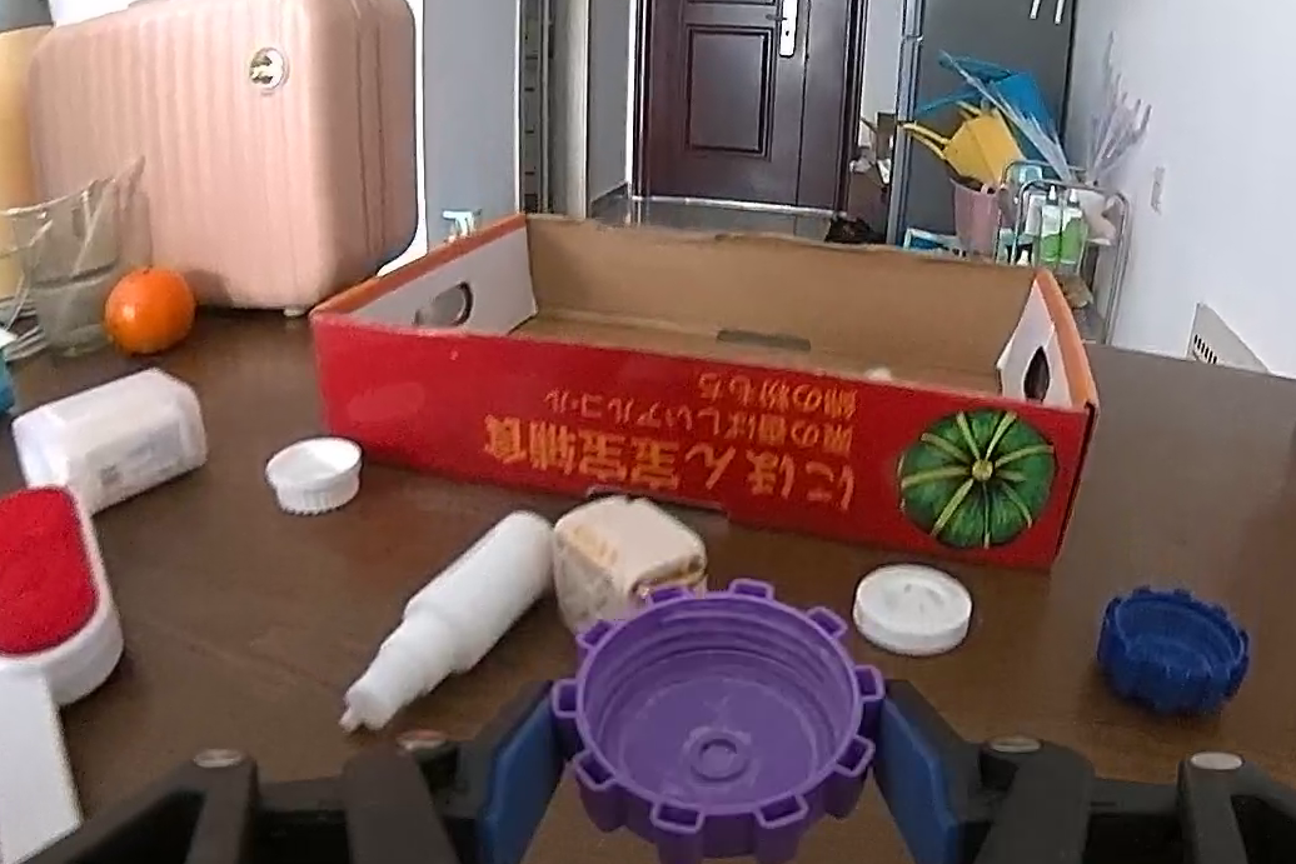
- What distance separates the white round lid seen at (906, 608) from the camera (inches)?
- Its depth is about 12.2 in.
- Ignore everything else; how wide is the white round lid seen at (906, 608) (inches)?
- Around 1.6 in across.
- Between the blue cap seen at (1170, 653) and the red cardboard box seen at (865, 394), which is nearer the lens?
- The blue cap sits closer.
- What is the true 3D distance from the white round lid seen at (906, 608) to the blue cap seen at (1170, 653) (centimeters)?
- It's about 9.2 cm.
